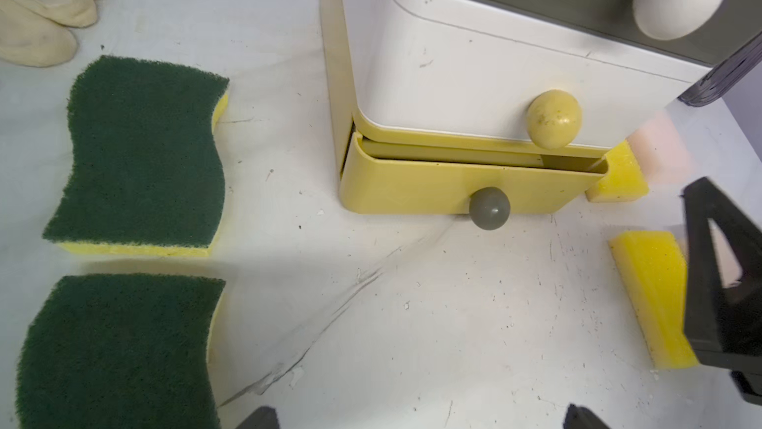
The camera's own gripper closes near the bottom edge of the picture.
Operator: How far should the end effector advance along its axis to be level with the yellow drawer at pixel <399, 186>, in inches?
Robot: 5.4 inches
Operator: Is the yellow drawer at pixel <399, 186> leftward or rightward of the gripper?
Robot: left
